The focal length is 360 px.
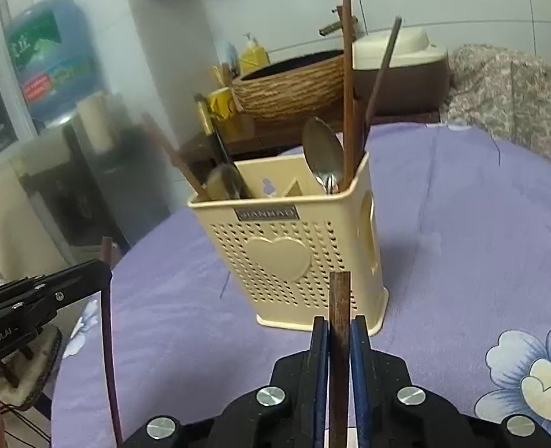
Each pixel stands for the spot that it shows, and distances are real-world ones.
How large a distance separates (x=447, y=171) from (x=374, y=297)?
27.9cm

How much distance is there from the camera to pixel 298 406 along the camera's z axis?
0.08m

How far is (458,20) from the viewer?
0.92 metres

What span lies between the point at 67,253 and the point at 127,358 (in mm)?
1001

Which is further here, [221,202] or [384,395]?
[221,202]

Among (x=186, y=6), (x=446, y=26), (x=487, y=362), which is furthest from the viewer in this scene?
(x=186, y=6)

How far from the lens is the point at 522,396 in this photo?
0.647ft

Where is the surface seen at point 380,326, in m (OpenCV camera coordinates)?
(0.094, 0.094, 0.305)

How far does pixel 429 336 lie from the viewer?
280 mm

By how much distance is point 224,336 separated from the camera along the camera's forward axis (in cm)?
36.6

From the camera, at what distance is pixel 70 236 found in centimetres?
115.3

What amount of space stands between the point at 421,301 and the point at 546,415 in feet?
0.54

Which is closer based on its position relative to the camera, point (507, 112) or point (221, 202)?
point (221, 202)

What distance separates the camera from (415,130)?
0.58 m

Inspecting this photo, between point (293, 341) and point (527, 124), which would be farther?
point (527, 124)

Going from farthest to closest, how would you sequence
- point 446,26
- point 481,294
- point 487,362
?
point 446,26 > point 481,294 > point 487,362

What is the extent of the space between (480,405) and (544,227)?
0.23 m

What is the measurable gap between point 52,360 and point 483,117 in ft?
3.62

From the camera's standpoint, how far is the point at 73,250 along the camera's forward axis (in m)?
1.17

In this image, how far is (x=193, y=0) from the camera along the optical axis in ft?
3.73

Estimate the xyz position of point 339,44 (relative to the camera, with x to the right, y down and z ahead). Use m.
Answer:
(0.202, -0.630, 1.122)

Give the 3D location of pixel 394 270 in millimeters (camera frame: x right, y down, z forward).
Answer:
(125, 49, 361)

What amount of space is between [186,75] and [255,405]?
48.70 inches
